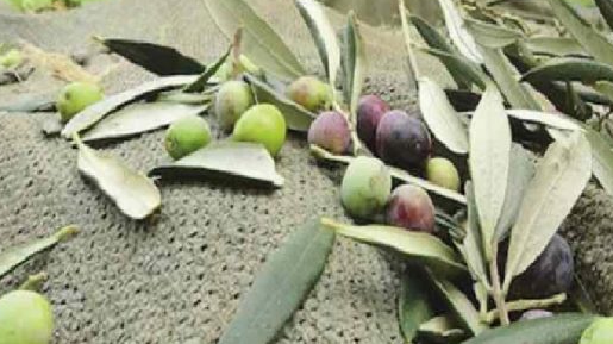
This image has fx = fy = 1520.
(1) Could you estimate how far the olive leaf near (489, 162) is from the camera (millimeters)?
Solution: 449
(2) what depth is the purple olive near (402, 141) at
Measure in millimeters.
Solution: 463
(3) I'm wondering how far the purple olive near (402, 141) is from the olive leaf near (489, 162). Measure in millimeters.
Solution: 29
(4) Give the depth of point (304, 262) relative to the camera. Measure in millimeters.
Solution: 440
(5) Measure point (304, 262) to point (302, 91), straight line. Measure in millimeters.
Solution: 68
(6) Could you tell me how far apart point (210, 255) and point (42, 208) really are (millimeters)?
Solution: 63
(7) What distance separates point (302, 91) from the camera (millimeters)?
Solution: 488
